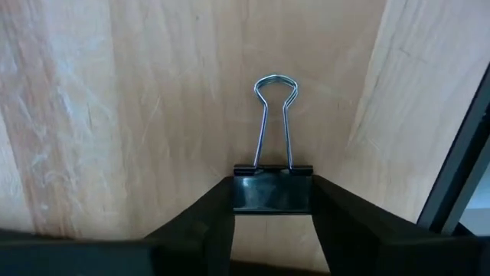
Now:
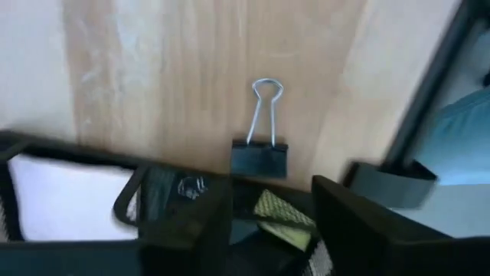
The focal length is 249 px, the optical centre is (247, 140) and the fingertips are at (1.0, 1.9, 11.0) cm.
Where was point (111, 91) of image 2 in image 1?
[65, 174]
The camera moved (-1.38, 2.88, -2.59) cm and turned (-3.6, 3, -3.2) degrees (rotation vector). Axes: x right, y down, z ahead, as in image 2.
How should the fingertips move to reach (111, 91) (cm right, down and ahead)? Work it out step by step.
In image 1: (65, 174)
Lens distortion: small
Without the rotation = (65, 174) rotated by (3.6, -3, 3.2) degrees = (44, 148)
Parallax in x = 44 − 111 = -67 px
Pixels from centre = 44 − 247 = -203 px
Depth = (focal length × move right − pixels from centre × move ahead) ÷ parallax = (249 × (-1.38) − (-203) × (-2.59)) ÷ (-67) = (-343.62 − 525.77) ÷ (-67) = -869.39 ÷ (-67) = 13.0 cm
Right of the camera = (x − centre x) × depth ÷ focal length = (111 − 247) × 13.0 ÷ 249 = -7.1 cm
Down from the camera = (y − centre y) × depth ÷ focal length = (91 − 140) × 13.0 ÷ 249 = -2.6 cm
From the fingertips = (right, down, depth) − fingertips = (-7.1, -2.6, 13.0) − (1.0, 1.9, 11.0) = (-8.1, -4.5, 2.0) cm
Between the fingers? no
